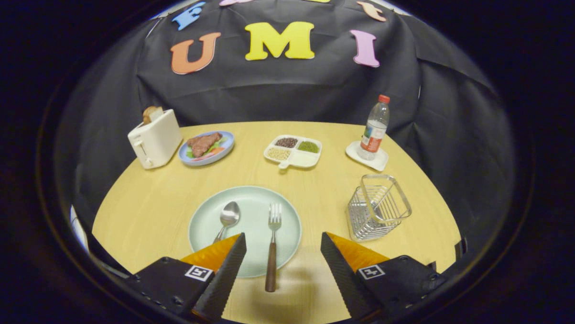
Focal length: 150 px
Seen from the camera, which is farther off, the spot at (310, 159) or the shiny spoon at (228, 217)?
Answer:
The spot at (310, 159) is deeper.
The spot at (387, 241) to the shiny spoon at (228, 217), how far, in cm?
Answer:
Somewhere around 31.4 centimeters.
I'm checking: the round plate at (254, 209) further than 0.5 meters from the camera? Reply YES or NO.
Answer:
NO.
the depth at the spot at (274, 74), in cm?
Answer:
It's roughly 66.6 centimeters from the lens.
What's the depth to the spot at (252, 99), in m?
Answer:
Looks like 0.741 meters.
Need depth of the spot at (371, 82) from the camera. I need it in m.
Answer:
The depth is 0.667 meters.
